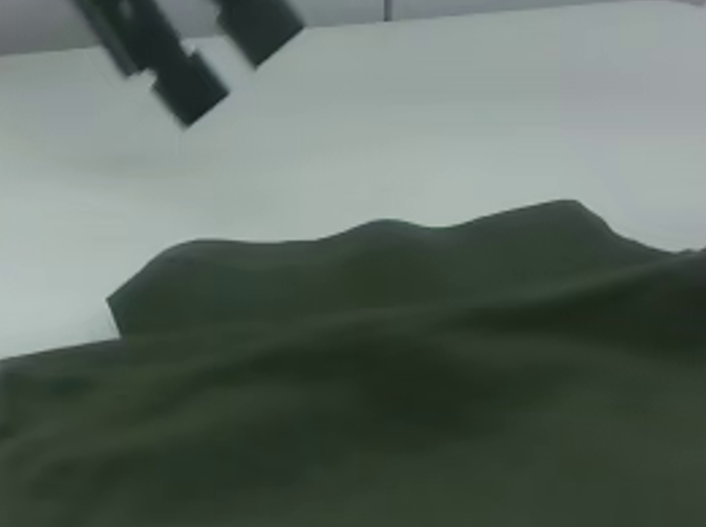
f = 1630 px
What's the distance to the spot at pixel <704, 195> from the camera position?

I'd estimate 63.0 cm.

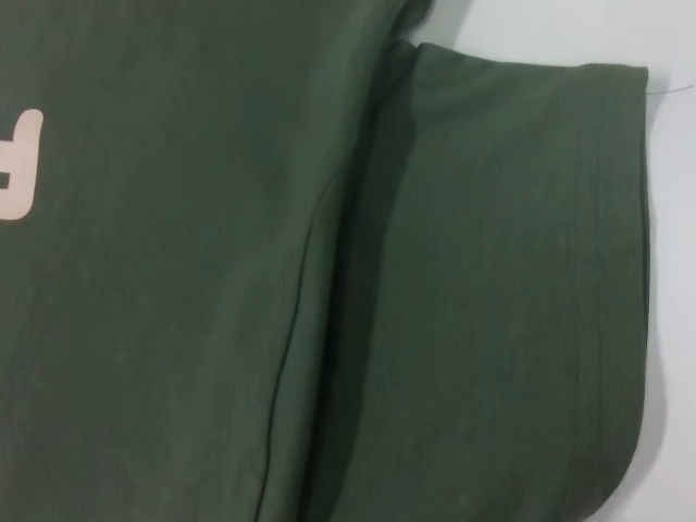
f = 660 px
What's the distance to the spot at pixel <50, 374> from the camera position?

I'd estimate 24.8 cm.

